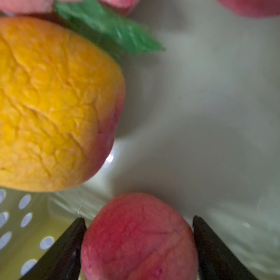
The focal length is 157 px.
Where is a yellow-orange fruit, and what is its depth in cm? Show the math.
Pixel: (29, 104)
Edges: (4, 186), (48, 21)
Span in the image = sqrt((48 - 4)^2 + (186 - 21)^2) = 171 px
Physical span: about 5.7 cm
Depth = focal length * physical span / span in the image = 157 * 5.7 / 171 = 5.2 cm
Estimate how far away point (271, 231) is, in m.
0.101
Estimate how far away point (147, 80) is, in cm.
8.2
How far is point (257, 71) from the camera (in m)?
0.073
